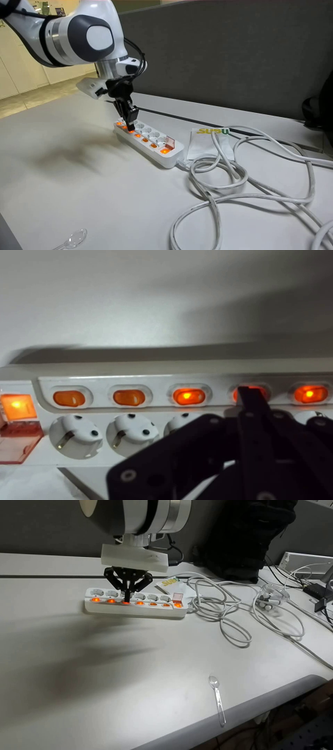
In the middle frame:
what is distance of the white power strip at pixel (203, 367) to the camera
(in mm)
183 millimeters.

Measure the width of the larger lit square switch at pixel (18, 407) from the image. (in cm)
2.3 centimeters.

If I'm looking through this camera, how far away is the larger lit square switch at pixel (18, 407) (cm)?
18.3 centimeters.

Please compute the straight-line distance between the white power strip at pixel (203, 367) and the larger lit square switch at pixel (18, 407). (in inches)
5.4 inches.

